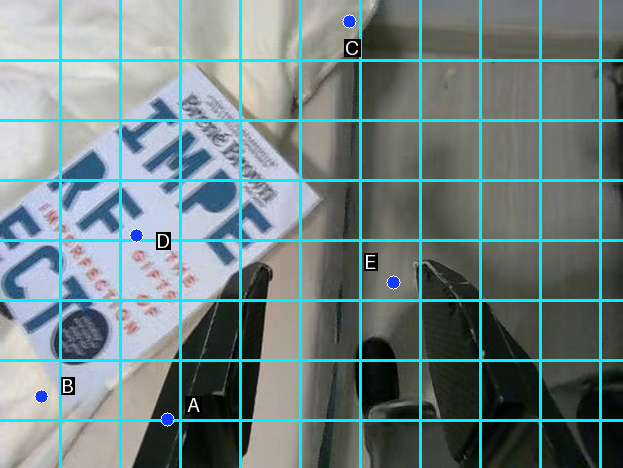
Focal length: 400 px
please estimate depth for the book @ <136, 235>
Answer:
Roughly 26.9 cm.
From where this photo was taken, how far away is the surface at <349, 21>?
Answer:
Roughly 31.4 cm.
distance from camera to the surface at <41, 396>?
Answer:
Roughly 28.3 cm.
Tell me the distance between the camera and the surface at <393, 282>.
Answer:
Roughly 70.6 cm.
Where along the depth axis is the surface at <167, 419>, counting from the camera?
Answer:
Roughly 6.5 cm.
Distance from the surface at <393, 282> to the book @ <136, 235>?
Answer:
Roughly 51.4 cm.
